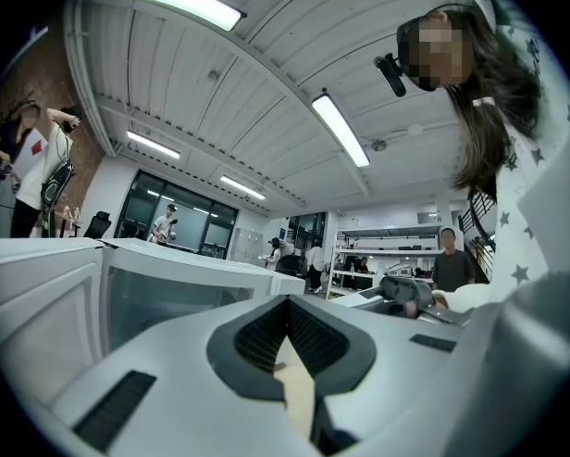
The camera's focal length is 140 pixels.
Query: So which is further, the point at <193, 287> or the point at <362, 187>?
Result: The point at <362, 187>
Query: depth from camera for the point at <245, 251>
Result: 3.74 m
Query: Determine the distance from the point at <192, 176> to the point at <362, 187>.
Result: 3.88 m
